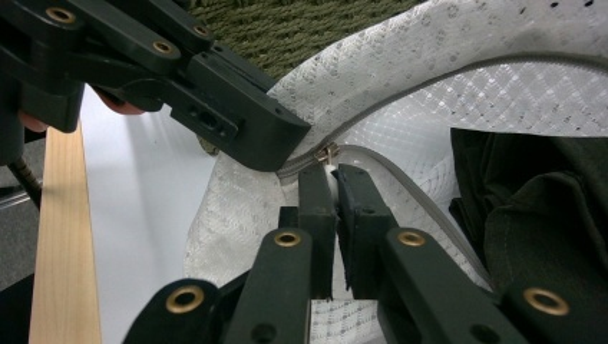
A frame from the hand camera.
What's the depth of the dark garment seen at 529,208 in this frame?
Roughly 147 millimeters.
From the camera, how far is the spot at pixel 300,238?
70 millimeters.
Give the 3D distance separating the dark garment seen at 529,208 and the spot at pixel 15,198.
Looks like 1460 millimeters.
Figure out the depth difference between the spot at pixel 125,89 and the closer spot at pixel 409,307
Roughly 33 millimeters farther from the camera.
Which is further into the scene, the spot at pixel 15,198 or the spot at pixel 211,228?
Probably the spot at pixel 15,198.
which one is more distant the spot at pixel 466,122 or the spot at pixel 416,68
The spot at pixel 466,122 is further.
